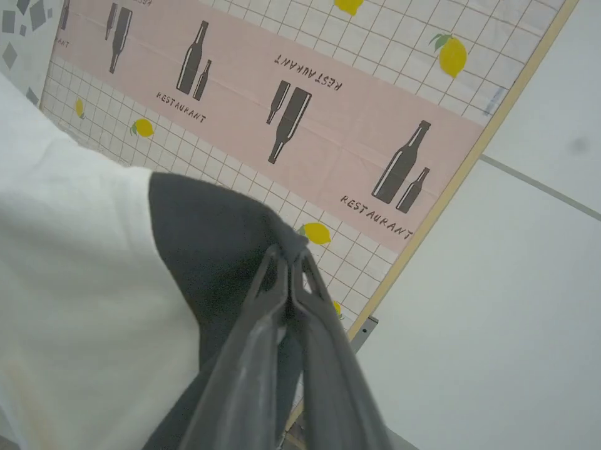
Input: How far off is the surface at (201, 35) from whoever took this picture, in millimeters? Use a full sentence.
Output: The surface at (201, 35) is at a depth of 785 mm.
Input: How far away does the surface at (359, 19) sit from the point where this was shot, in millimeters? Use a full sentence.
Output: Looking through the camera, the surface at (359, 19) is about 668 mm away.
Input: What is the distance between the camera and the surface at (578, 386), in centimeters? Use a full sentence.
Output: Relative to the camera, the surface at (578, 386) sits at a depth of 83.3 cm.
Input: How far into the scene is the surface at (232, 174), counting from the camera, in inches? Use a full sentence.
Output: Along the camera's viewing axis, the surface at (232, 174) is 32.4 in out.
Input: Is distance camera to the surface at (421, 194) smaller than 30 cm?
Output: no
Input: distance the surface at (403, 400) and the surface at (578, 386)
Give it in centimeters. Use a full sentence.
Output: The segment joining the surface at (403, 400) and the surface at (578, 386) has a length of 45.7 cm.
